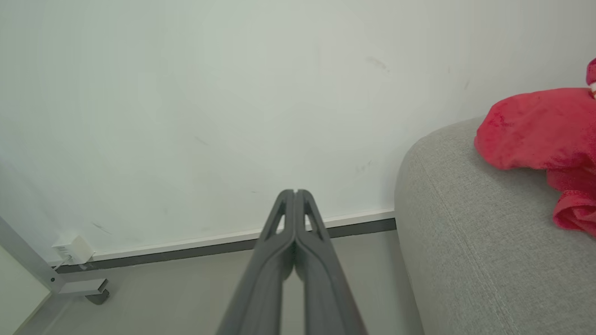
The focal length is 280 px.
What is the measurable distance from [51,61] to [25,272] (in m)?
0.600

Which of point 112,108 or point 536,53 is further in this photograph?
point 112,108

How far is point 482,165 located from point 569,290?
0.543 ft

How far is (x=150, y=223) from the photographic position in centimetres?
82.7

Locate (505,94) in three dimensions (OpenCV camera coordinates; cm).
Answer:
(41.2, -14.6, 53.8)

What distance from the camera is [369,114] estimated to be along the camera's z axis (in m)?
0.591

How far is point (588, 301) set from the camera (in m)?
0.172

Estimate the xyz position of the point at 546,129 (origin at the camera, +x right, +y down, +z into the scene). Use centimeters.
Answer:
(21.5, -3.3, 23.0)

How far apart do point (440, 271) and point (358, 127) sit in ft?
1.253

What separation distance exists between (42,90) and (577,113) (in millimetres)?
936

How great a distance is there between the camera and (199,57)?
566 millimetres

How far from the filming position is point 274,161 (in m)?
0.674

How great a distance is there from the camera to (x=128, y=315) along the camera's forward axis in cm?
74.7

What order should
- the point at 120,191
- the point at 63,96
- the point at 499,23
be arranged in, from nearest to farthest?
the point at 499,23 → the point at 63,96 → the point at 120,191

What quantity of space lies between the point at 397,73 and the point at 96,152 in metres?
0.754

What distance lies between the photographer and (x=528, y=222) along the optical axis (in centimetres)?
23.8

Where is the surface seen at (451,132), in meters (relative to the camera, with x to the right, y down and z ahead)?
(0.235, -0.055, 0.419)

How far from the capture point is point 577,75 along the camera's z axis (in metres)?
0.504

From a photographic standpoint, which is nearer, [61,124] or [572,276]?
[572,276]

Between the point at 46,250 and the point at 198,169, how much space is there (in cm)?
76.0

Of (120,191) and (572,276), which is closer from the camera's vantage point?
(572,276)

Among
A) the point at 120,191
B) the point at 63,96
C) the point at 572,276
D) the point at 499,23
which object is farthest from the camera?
the point at 120,191

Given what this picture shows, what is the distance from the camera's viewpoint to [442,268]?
0.927 feet
